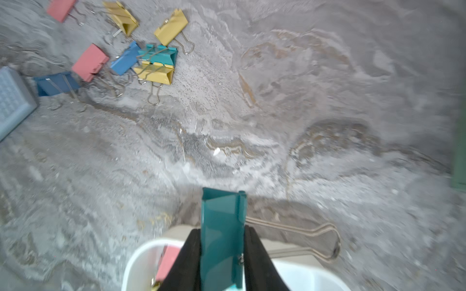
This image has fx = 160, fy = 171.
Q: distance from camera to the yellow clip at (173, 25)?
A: Approx. 24.5 cm.
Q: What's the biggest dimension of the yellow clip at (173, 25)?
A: Approx. 5.1 cm.
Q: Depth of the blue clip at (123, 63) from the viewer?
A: Approx. 25.1 cm.
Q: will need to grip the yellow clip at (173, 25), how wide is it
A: Approx. 2.7 cm.
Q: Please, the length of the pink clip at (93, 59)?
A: Approx. 5.2 cm.
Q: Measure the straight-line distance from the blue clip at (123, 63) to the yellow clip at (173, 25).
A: Approx. 9.4 cm.
